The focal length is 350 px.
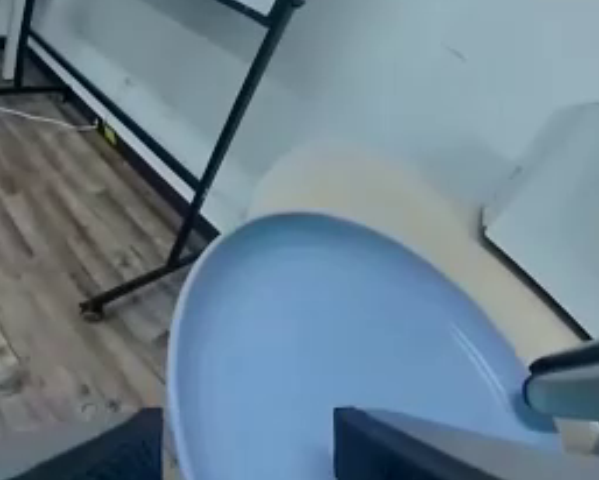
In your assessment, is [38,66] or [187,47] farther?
[38,66]

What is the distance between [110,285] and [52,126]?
0.910 m

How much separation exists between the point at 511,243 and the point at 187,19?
3.926 ft

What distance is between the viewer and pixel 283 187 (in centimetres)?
33.4

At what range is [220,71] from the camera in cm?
107.7

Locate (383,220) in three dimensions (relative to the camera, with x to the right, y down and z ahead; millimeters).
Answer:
(96, -23, 402)

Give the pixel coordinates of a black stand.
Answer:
[252, 113]

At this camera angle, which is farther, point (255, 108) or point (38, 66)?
point (38, 66)

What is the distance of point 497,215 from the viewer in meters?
0.483

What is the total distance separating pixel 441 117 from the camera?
2.716 ft

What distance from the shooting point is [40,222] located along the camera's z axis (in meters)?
0.957

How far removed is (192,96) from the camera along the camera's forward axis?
1156 millimetres

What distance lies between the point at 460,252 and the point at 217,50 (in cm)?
100.0

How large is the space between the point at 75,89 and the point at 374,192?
1698 mm

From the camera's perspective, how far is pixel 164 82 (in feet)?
3.934

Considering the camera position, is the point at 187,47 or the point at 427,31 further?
the point at 187,47

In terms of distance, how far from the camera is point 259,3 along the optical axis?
635mm

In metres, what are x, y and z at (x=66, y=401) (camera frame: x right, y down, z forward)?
(-0.530, 0.384, 0.667)
